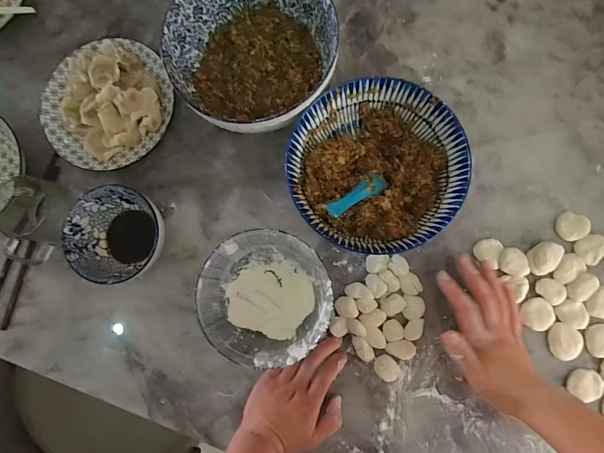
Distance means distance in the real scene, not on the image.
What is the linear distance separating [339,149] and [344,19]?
0.228m

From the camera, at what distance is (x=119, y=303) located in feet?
1.583

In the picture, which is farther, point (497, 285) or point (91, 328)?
point (91, 328)

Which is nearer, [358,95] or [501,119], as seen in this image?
[358,95]

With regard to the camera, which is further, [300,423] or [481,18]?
[481,18]

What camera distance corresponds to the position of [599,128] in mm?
458

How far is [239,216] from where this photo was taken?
1.622 feet

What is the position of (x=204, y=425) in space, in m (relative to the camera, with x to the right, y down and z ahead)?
(-0.131, 0.268, 0.455)

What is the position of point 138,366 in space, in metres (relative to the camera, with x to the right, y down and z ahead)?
(-0.225, 0.194, 0.468)

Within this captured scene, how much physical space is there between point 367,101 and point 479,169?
0.180 meters

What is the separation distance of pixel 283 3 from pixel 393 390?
53.7 centimetres

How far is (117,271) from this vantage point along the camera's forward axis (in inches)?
18.14

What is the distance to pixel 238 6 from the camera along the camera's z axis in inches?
18.46

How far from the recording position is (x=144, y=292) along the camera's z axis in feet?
1.583

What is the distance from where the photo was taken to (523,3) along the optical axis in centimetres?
48.8

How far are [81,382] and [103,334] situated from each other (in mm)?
73

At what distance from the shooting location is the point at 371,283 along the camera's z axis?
44.8cm

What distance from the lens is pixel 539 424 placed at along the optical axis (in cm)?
34.1

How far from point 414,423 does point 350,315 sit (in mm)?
159

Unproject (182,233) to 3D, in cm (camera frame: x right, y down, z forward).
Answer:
(-17.4, 1.0, 49.4)

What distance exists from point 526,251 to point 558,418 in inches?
7.81
